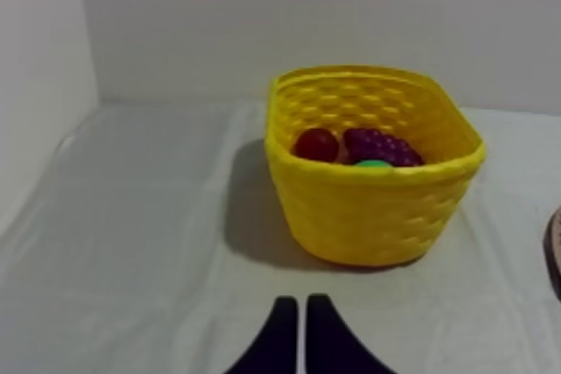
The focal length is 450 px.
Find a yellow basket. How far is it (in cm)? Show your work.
Location: (368, 214)
Opposite edges: (269, 162), (476, 170)
Span in the image = √((476 - 269)² + (170 - 162)²) = 207 px
Physical span ≈ 16.9 cm
Depth = focal length × physical span / span in the image = 450 × 16.9 / 207 = 36.7 cm
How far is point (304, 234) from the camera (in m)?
0.387
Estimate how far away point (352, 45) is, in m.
0.646
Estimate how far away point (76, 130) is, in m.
0.649
